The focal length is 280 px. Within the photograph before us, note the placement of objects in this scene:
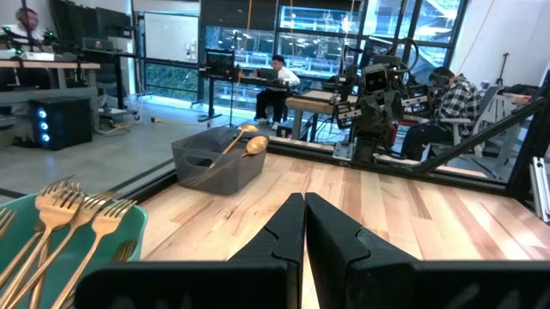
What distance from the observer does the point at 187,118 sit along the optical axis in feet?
14.544

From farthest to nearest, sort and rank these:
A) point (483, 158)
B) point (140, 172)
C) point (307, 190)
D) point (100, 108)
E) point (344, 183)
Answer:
point (100, 108) > point (483, 158) > point (140, 172) > point (344, 183) > point (307, 190)

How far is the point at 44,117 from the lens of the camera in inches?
107.18

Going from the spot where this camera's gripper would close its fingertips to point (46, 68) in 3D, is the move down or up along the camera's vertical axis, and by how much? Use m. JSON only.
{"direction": "up", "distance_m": 0.910}

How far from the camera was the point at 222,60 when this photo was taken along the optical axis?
387.9 cm

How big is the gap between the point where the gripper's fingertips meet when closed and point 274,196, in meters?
0.438

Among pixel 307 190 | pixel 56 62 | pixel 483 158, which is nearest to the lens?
pixel 307 190

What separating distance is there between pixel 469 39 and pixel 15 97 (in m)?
5.259

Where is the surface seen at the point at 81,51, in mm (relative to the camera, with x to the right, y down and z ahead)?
(-2414, -1305, 3386)

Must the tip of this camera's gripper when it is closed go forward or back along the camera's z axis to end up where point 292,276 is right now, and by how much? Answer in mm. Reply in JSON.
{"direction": "back", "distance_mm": 71}

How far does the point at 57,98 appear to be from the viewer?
112.17 inches

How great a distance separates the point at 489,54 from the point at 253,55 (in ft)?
10.701

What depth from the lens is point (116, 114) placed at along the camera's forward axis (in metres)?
3.724

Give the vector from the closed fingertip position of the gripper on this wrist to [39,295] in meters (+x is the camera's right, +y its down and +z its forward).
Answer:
(-0.222, 0.104, 0.135)

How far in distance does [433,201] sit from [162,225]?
536 mm

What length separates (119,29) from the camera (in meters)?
3.711

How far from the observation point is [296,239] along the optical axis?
0.068m

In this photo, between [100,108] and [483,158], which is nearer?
[483,158]

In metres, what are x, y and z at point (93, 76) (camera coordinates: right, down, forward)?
(-2.267, -0.989, 3.392)

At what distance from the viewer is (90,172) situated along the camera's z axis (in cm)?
242.9

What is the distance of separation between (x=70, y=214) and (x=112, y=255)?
68 mm

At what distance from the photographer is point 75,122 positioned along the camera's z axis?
116.61 inches

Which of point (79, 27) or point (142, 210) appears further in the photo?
point (79, 27)

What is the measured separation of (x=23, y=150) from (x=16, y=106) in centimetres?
46.0

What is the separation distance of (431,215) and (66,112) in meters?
3.454

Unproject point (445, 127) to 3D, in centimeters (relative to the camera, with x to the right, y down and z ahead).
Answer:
(147.7, -26.1, 243.2)
